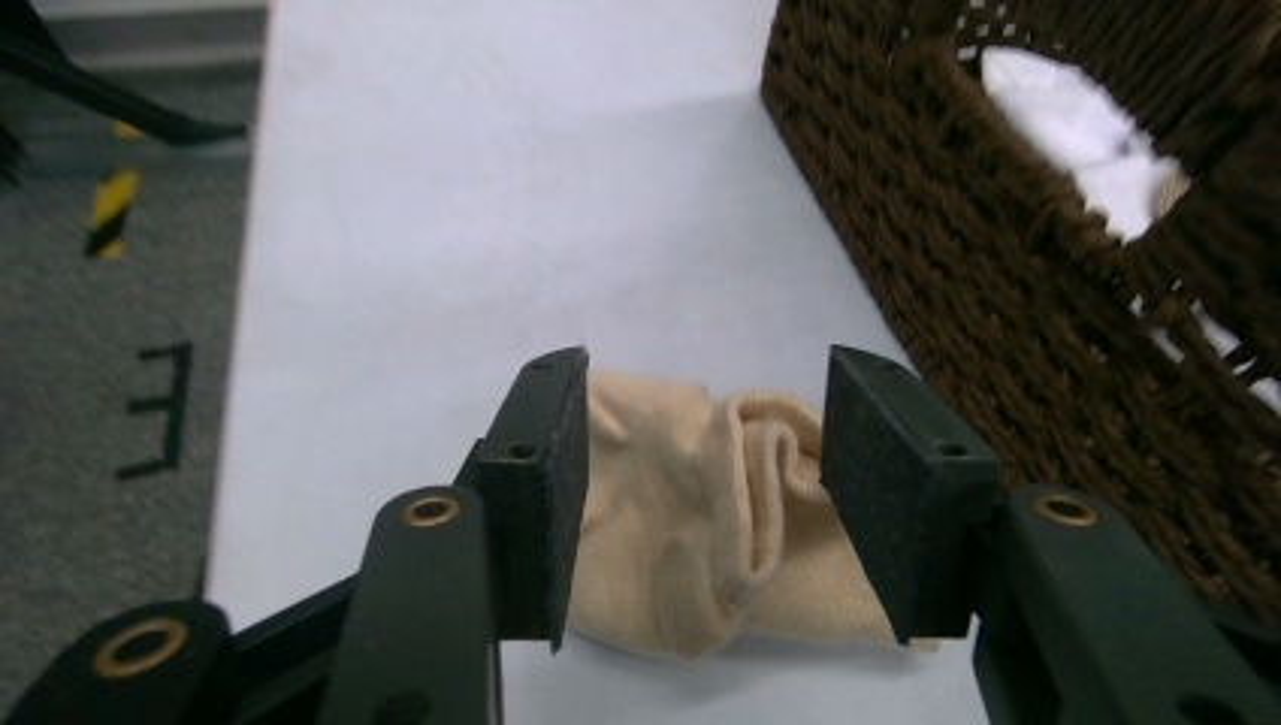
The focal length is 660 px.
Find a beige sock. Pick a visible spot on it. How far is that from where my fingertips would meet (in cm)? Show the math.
Where the fingertips would meet: at (697, 406), depth ≈ 11.4 cm
Beige sock: at (702, 515), depth ≈ 14.0 cm
Forward = object depth − fingertip depth = 14.0 − 11.4 = 2.6 cm
Right of the fingertips ≈ 0.3 cm
Down from the fingertips ≈ 2.5 cm
Total distance = √(forward² + right² + down²) = √(2.6² + 0.3² + 2.5²) = 3.6 cm
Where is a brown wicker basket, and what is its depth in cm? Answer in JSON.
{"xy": [1031, 303], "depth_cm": 16.2}
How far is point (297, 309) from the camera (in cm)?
20.7
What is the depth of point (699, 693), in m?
0.15
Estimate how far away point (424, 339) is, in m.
0.20
